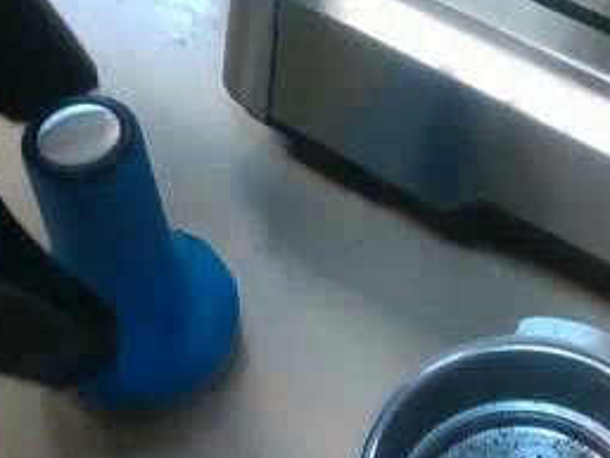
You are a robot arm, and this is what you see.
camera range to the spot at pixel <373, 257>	362 mm
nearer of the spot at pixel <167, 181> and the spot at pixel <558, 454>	the spot at pixel <558, 454>
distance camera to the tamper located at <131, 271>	303 mm
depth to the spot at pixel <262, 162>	387 mm
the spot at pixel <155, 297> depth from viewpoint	312 mm
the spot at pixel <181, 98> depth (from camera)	406 mm
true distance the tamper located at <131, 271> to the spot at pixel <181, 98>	112 mm
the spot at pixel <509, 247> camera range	359 mm
